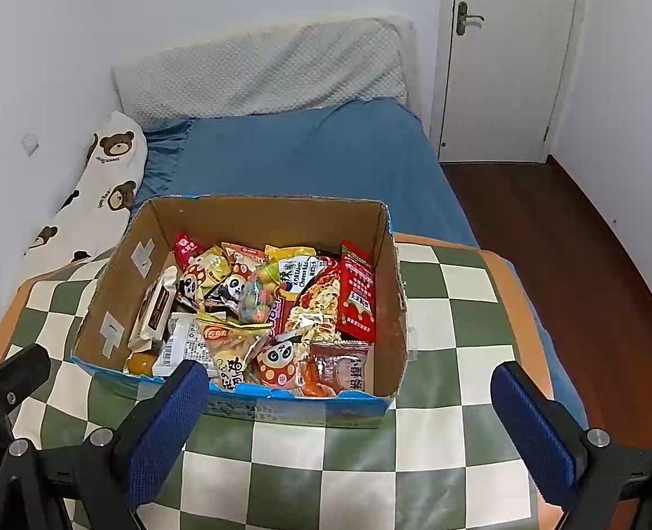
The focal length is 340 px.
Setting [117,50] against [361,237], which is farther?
[117,50]

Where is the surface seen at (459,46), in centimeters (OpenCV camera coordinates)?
(76.3, -130.5, 163.9)

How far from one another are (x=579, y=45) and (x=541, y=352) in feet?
7.94

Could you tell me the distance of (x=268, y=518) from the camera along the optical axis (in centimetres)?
30.7

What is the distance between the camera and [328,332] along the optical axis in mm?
415

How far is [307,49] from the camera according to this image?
149.7cm

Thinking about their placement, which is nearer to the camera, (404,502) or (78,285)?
(404,502)

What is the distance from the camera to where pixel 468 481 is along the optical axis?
316 mm

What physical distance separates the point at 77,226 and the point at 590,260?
2434 mm

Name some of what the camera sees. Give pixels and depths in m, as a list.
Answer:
- open cardboard box (396, 311): 0.363 m
- red packet (357, 293): 0.453 m
- blue sheet (307, 154): 1.379 m
- green-and-cream checkered mat (351, 471): 0.339 m

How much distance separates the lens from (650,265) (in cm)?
128.1

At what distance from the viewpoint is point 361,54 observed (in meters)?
1.55

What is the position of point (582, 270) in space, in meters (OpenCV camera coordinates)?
(1.364, 0.028, 1.479)

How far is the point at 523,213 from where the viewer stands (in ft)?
5.86

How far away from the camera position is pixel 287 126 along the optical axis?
1.55 m

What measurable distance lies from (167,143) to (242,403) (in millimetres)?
1593

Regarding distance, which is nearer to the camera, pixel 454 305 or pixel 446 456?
pixel 446 456

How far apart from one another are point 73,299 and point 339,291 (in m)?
0.44
